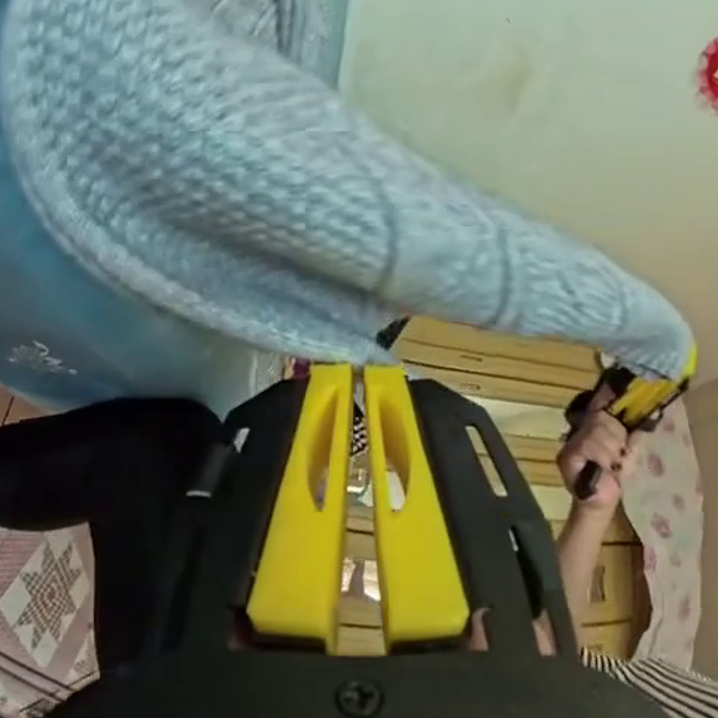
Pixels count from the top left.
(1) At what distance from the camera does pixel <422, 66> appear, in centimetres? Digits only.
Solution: 109.8
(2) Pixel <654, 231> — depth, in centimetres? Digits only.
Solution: 150.8
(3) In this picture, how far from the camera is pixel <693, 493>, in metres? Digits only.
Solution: 1.884
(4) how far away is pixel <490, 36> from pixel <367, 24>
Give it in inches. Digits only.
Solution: 13.9
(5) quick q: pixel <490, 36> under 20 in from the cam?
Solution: No.
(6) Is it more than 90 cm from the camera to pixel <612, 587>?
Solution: Yes.
